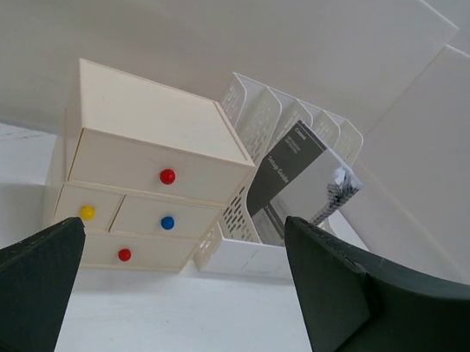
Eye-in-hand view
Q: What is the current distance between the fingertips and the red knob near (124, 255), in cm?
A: 37
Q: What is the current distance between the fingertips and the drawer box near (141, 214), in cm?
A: 32
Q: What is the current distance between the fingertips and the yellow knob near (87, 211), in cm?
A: 30
